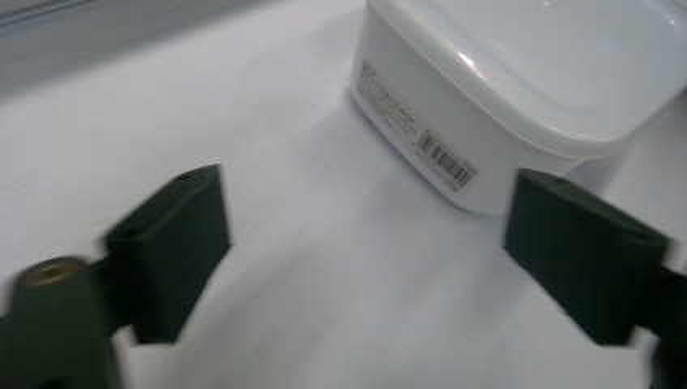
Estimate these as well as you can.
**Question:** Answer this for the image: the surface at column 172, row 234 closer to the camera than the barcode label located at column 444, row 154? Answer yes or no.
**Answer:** yes

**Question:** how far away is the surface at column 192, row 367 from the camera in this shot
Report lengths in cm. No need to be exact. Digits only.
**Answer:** 11

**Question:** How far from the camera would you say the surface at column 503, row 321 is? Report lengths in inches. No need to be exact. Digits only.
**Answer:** 5

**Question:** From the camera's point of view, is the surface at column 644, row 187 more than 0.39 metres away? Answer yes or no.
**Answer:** no

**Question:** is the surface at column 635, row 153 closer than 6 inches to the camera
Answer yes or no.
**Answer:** no

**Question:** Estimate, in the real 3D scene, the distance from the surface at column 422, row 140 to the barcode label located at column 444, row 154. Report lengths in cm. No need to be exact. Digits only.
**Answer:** 1

